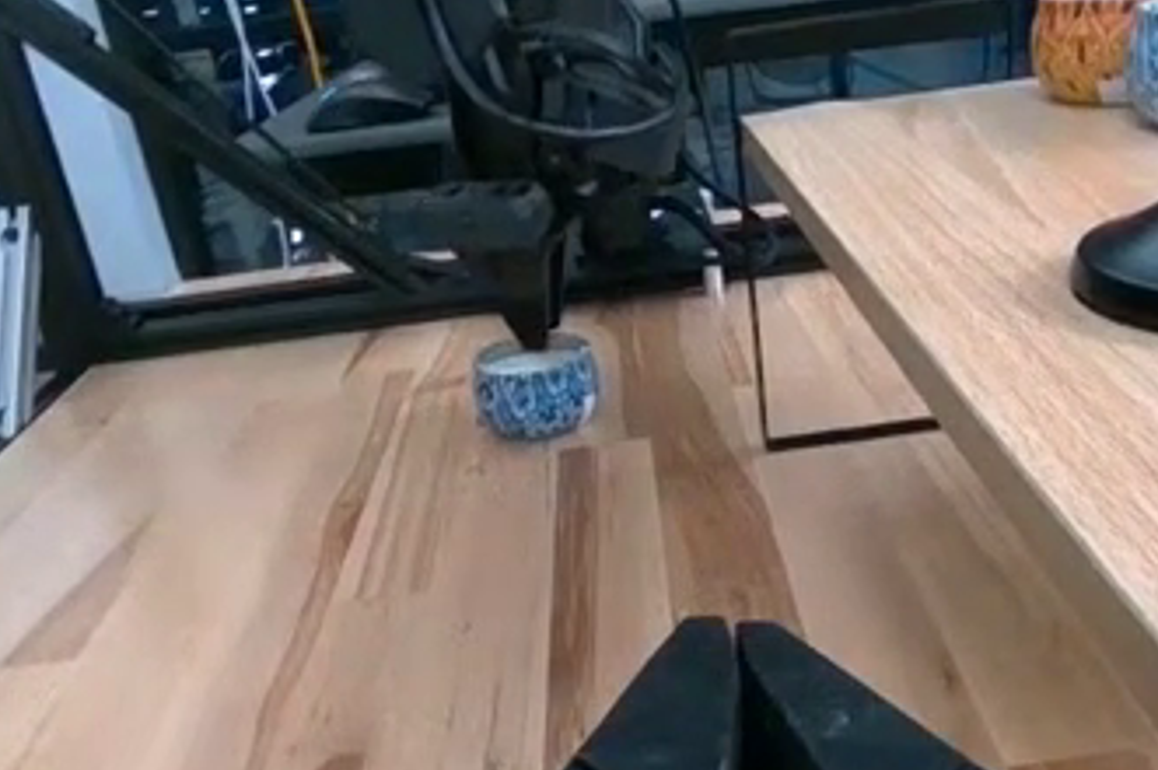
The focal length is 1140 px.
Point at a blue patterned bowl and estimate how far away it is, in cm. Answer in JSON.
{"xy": [530, 383], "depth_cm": 54.2}
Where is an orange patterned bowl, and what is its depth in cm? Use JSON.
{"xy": [1082, 26], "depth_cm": 38.5}
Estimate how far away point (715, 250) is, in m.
0.73
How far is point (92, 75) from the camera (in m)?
0.67
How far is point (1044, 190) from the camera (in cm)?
30.6
